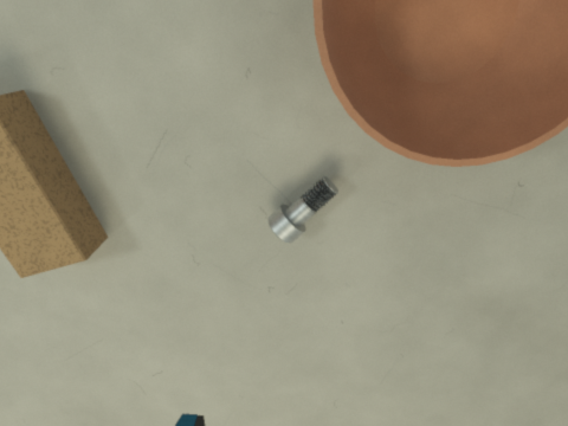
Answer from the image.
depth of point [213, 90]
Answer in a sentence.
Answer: Point [213, 90] has a depth from the camera of 19.6 cm.
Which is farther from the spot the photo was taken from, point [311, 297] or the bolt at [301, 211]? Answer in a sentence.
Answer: Looking at point [311, 297] and the bolt at [301, 211], the one further back is point [311, 297].
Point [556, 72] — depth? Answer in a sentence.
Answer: The camera is separated from point [556, 72] by 16.0 cm.
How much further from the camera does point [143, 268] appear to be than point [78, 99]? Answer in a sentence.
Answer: Depth-wise, point [143, 268] exceeds point [78, 99] by 3.9 cm.
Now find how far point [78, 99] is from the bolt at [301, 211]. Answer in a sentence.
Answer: The actual distance between the bolt at [301, 211] and point [78, 99] is close to 12.0 cm.
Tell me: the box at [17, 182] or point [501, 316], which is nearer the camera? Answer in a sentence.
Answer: The nearer to the camera, of the box at [17, 182] and point [501, 316], is the box at [17, 182].
